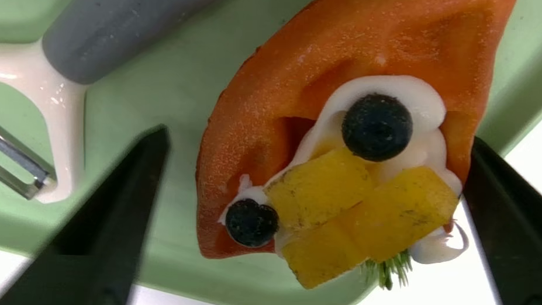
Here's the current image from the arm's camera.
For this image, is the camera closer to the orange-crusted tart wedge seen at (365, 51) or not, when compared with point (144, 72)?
Yes

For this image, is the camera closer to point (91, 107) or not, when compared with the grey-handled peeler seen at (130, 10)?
No

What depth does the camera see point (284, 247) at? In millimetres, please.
About 88 mm

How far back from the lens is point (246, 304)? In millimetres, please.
About 177 mm

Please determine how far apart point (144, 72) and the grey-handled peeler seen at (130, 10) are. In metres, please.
About 0.032 m

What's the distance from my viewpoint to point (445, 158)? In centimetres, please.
About 8.8 cm

